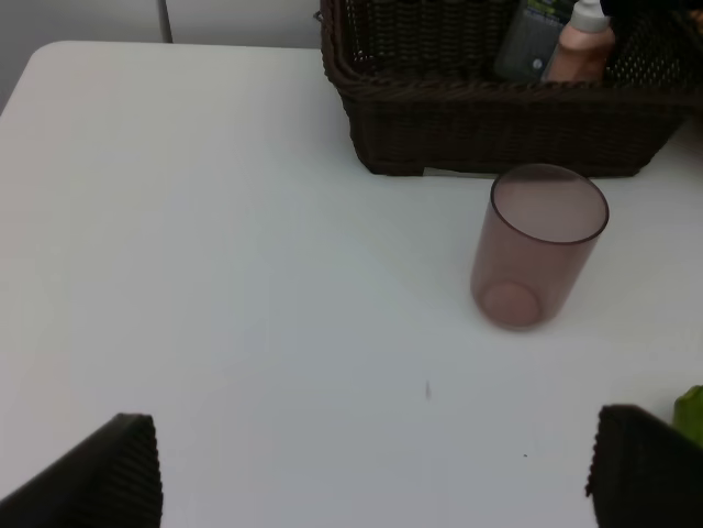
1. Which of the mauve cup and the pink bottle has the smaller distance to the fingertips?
the mauve cup
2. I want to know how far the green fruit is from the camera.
15.3 inches
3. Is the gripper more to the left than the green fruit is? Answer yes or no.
yes
